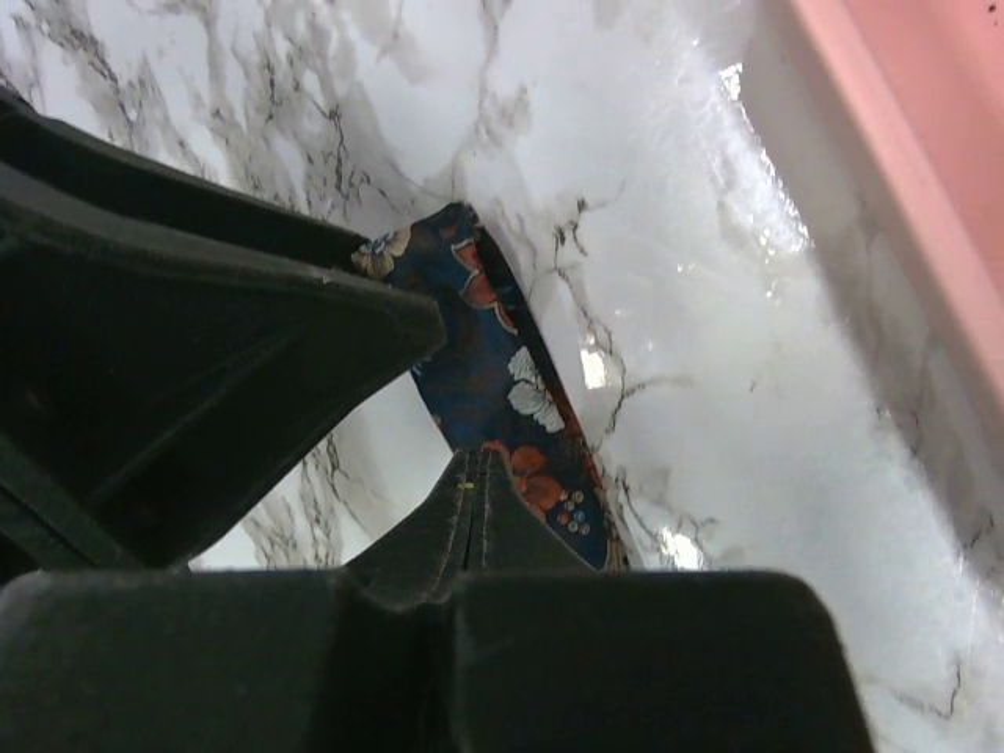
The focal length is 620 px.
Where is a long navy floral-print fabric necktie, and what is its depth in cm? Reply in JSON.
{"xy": [493, 392], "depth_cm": 16.5}
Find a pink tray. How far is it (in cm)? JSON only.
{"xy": [904, 74], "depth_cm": 13.6}
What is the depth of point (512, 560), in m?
0.081
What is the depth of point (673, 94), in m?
0.158
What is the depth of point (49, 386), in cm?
10.0
